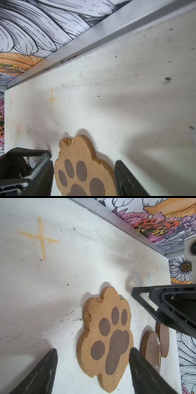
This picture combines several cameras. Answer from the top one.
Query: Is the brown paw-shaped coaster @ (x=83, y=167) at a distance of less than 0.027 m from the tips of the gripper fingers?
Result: no
